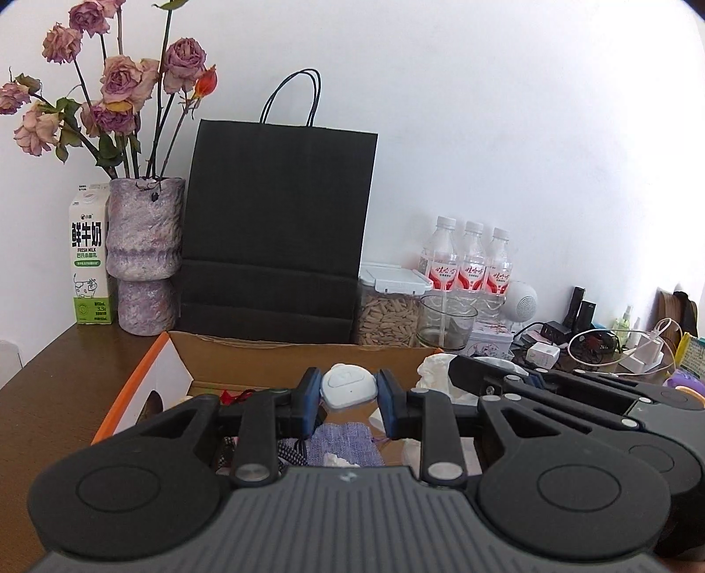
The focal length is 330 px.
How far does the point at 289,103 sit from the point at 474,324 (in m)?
0.480

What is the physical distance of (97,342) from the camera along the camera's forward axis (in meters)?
0.391

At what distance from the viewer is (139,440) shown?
0.061m

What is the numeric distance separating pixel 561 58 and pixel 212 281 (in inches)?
33.90

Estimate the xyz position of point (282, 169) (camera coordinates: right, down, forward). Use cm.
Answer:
(-8.9, -16.8, 41.0)

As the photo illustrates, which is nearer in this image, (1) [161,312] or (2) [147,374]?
(2) [147,374]

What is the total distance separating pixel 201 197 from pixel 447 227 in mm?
392

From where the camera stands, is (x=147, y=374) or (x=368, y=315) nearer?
(x=147, y=374)

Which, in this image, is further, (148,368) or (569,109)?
(569,109)

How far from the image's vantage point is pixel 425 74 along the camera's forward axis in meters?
0.482

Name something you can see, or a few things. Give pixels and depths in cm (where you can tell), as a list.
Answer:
- black paper bag (277, 229): 43.1 cm
- cardboard box (264, 357): 36.0 cm
- seed jar (390, 308): 48.9 cm
- milk carton (90, 260): 40.6 cm
- tissue (434, 373)

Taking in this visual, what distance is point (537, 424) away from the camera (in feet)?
0.249

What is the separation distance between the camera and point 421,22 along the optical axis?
44.4 cm

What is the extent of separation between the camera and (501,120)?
1.723 feet

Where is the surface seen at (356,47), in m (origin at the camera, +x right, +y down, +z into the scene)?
(0.011, -0.428, 0.452)

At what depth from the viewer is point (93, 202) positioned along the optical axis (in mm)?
386

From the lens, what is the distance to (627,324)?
2.067 ft

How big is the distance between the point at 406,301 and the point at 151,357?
1.162 feet
